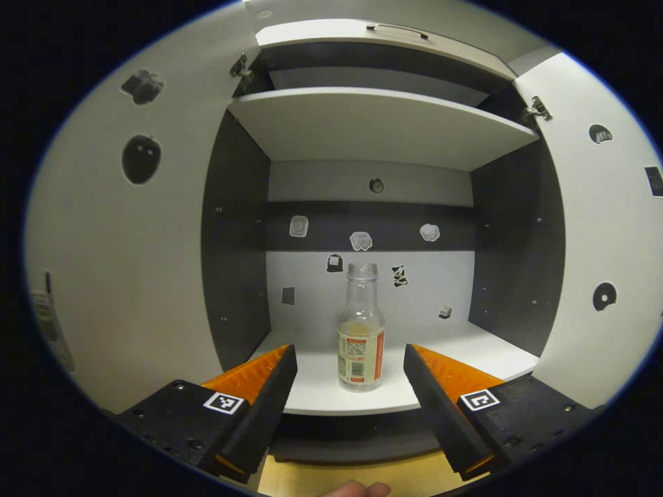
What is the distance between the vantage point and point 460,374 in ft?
0.281

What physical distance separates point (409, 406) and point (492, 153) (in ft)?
1.677

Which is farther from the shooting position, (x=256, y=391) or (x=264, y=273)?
(x=264, y=273)

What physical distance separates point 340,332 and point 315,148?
375mm

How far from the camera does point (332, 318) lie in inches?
17.99

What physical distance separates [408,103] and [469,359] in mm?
458

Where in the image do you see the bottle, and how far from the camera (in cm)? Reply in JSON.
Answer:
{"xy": [361, 331], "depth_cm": 24.0}

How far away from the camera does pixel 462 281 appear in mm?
446

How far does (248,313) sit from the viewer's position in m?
0.345

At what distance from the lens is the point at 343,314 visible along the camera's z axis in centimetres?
26.2

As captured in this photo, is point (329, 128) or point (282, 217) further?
point (282, 217)

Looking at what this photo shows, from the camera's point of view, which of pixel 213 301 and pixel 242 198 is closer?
pixel 213 301

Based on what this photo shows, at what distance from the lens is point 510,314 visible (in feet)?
0.986

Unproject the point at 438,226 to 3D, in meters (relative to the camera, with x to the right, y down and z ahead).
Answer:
(0.237, -0.058, 0.450)

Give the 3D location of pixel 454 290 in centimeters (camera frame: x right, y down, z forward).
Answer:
(28.5, 11.0, 44.7)

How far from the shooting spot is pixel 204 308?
0.211 meters

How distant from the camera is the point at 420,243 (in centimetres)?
45.2

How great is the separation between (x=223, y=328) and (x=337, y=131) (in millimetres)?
379
